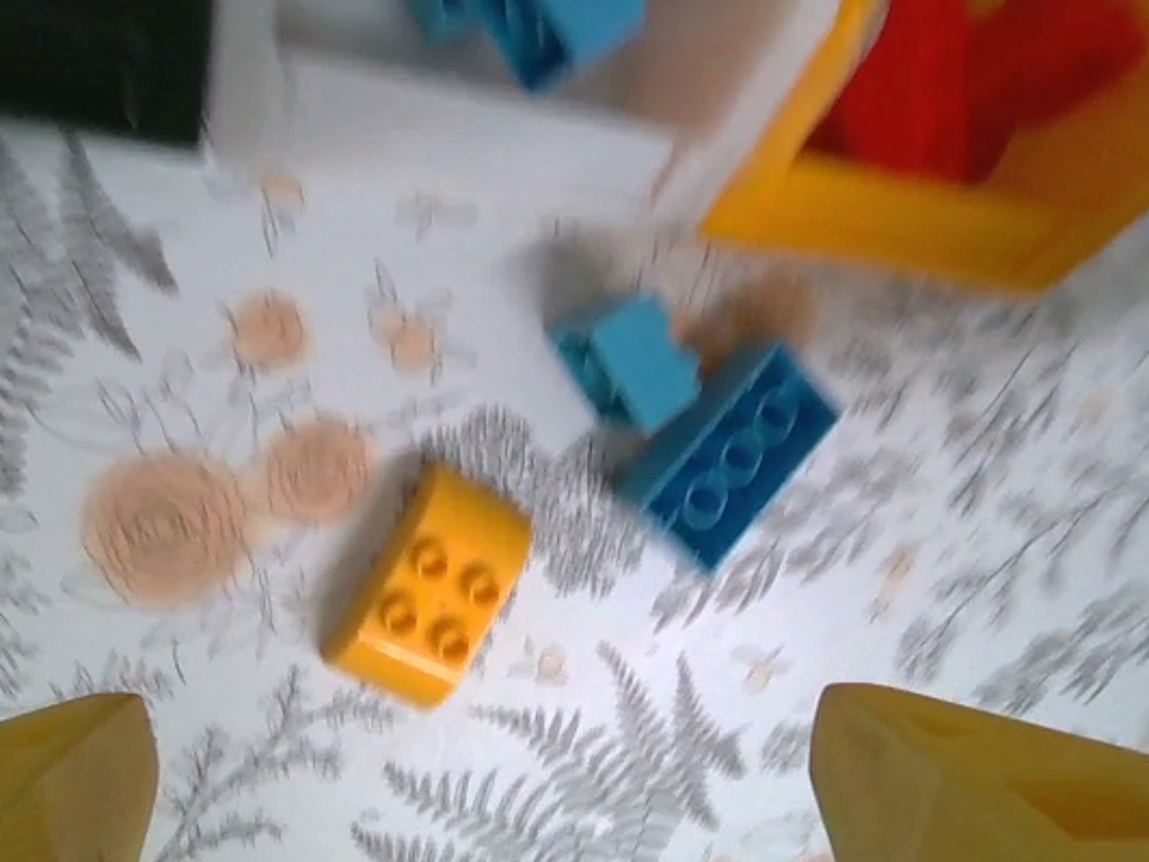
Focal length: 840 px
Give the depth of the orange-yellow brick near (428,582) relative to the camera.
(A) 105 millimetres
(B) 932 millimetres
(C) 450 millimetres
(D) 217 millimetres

D

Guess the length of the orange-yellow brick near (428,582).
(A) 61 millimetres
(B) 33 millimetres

A

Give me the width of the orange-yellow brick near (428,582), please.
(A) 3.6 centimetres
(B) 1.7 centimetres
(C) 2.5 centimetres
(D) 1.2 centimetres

A

